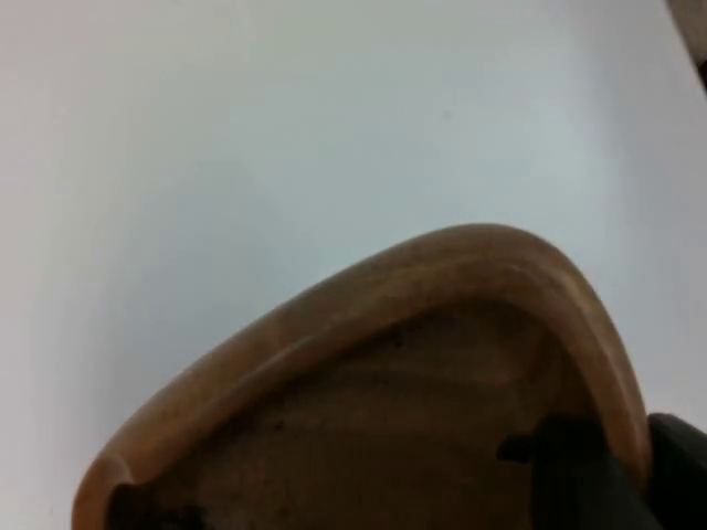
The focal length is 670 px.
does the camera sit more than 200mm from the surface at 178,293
Yes

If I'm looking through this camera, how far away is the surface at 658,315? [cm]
Looks like 46.8cm.

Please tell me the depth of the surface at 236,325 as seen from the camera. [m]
Somewhere near 0.382m.

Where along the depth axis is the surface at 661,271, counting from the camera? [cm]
About 48.7cm.

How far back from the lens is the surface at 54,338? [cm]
The surface at 54,338 sits about 35.5cm away.

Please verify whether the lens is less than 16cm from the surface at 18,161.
No

